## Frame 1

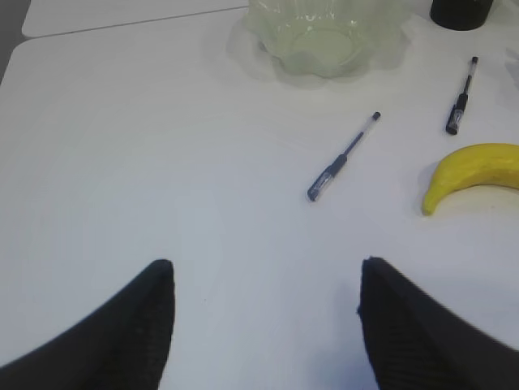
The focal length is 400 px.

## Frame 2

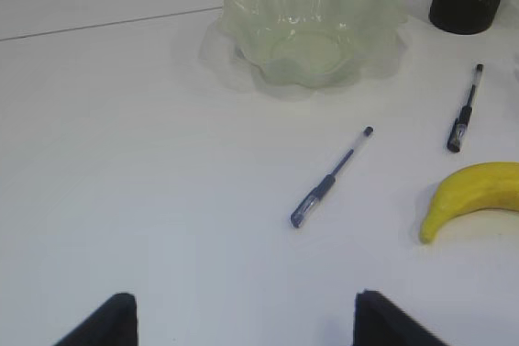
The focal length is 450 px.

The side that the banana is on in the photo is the right.
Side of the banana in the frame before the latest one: right.
